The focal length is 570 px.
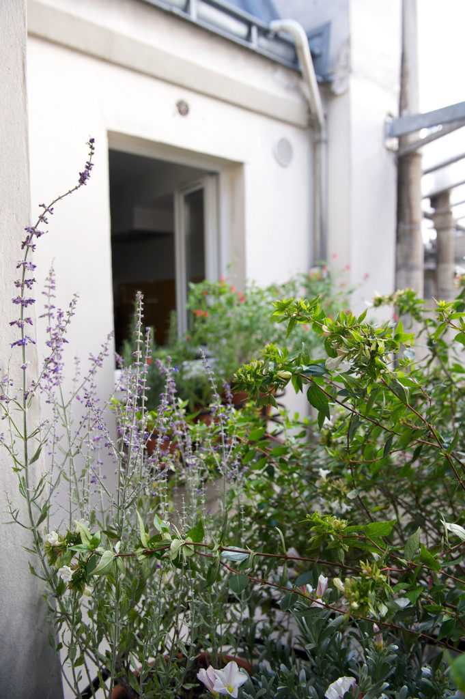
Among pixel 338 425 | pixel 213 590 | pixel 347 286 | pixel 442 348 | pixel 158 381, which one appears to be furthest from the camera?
pixel 347 286

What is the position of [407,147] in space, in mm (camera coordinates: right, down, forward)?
(1620, -1863, 5223)

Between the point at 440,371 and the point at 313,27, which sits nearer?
the point at 440,371

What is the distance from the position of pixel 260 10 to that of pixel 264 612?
4691 millimetres

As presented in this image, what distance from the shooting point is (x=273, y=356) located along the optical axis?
1.36 m

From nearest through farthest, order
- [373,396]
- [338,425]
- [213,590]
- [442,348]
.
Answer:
1. [373,396]
2. [213,590]
3. [338,425]
4. [442,348]

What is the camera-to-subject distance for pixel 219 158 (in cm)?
424

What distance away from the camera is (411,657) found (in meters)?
1.59

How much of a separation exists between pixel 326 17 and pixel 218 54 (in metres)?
1.44

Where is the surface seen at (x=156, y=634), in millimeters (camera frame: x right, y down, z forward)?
(-191, 713, 1414)

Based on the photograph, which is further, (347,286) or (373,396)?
(347,286)

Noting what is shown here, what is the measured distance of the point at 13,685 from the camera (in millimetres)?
1552

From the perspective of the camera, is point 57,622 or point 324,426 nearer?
point 57,622

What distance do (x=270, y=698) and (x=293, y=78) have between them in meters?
4.57

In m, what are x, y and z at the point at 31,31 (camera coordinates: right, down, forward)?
(-1.06, -1.68, 2.99)

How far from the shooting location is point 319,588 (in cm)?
136

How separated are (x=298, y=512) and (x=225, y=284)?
7.18 feet

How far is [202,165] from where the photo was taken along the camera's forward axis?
4.37 meters

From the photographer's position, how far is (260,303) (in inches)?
155

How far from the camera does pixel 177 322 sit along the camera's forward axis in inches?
182

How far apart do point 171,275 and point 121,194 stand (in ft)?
5.52

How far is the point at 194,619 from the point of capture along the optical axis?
1.40m

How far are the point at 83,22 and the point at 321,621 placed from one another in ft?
10.8
